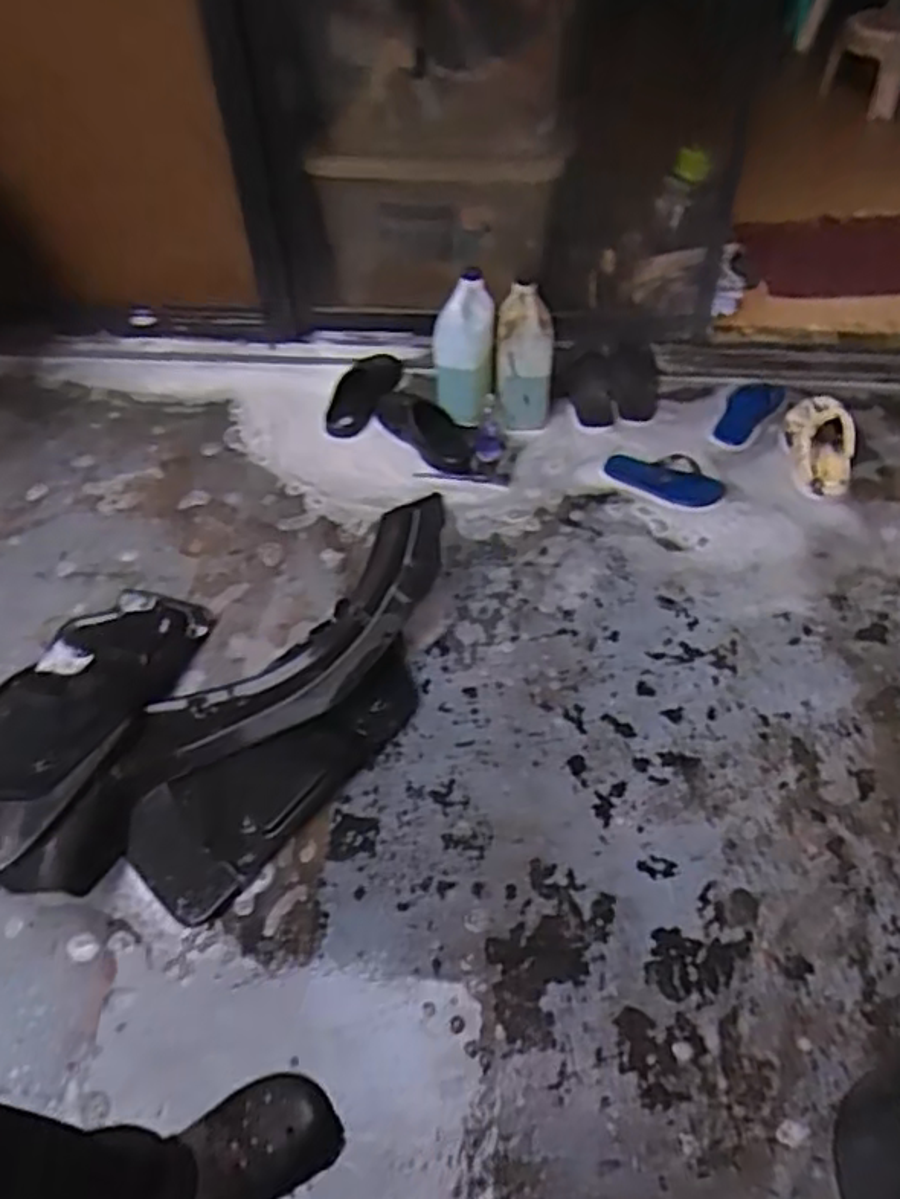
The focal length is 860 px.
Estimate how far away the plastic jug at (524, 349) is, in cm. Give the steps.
Edges: (524, 284), (524, 434)
Real size ≈ 31.7 cm
Apparent size = 434 − 284 = 150 px
Depth = focal length × real size ÷ apparent size = 860 × 31.7 ÷ 150 = 181.7 cm
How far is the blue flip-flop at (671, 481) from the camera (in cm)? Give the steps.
Edges: (603, 475), (724, 486)
Real size ≈ 24.6 cm
Apparent size = √((724 − 603)² + (486 − 475)²) = 121 px
Depth = focal length × real size ÷ apparent size = 860 × 24.6 ÷ 121 = 174.8 cm
